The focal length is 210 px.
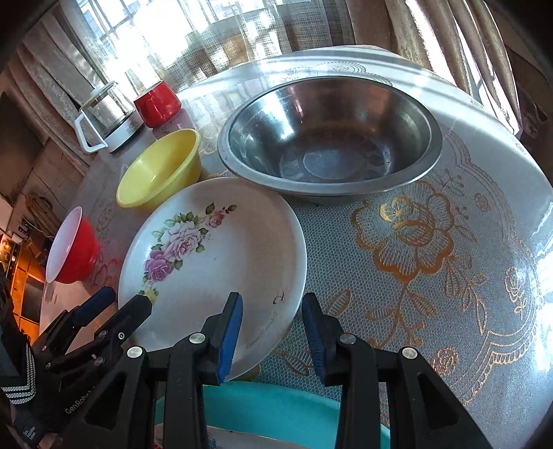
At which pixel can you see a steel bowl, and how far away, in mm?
(328, 135), 189 mm

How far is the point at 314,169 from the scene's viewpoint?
17.8cm

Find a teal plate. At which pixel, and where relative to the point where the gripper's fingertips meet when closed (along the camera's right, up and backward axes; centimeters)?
[277,411], offset (0.2, -5.6, 4.1)

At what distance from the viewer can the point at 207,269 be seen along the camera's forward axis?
15.4cm

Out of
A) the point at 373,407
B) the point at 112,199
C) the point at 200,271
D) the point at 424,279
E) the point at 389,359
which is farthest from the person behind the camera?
the point at 112,199

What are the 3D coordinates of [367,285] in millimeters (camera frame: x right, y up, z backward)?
(61, -28, -123)

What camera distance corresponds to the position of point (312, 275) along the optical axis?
0.446 ft

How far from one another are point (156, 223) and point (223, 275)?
0.267ft

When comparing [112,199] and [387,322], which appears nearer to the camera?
[387,322]

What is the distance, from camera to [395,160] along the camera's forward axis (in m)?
0.148

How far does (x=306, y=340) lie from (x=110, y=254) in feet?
0.805

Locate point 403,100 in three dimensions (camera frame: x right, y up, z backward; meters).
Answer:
(0.111, 0.118, -0.123)

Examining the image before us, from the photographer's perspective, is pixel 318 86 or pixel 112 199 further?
pixel 112 199

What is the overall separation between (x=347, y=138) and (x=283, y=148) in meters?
0.065

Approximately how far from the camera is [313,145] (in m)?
0.190

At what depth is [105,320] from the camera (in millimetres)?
165

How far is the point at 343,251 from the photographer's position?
5.43 inches

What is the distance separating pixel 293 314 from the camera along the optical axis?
0.100 metres

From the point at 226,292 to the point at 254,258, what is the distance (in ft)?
0.100
